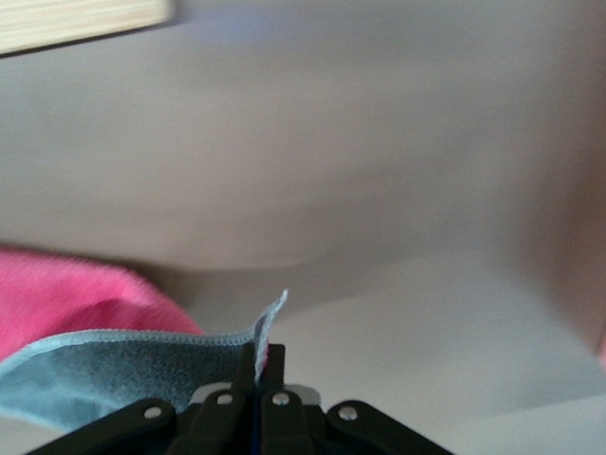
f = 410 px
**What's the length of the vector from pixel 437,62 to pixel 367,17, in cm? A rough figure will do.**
I'd say 4 cm.

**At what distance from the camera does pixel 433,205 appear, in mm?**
Approximately 227 mm.

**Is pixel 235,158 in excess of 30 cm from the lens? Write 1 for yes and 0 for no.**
0

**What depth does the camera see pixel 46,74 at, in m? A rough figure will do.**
Approximately 0.16 m.

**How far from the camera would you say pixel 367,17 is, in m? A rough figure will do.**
About 0.17 m.

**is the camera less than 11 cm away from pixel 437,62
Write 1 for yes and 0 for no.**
0

